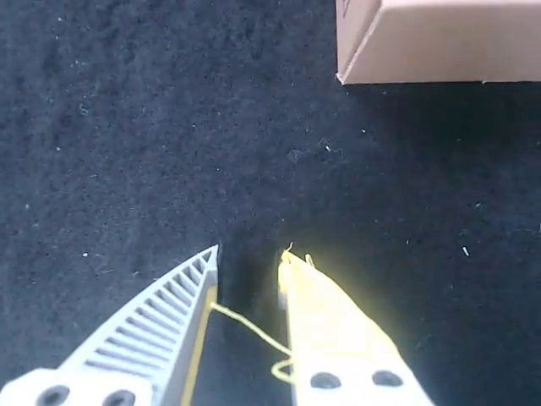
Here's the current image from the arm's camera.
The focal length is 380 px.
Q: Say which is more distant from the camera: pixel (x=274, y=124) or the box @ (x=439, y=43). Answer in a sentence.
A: Between pixel (x=274, y=124) and the box @ (x=439, y=43), the greater distance from the camera belongs to pixel (x=274, y=124).
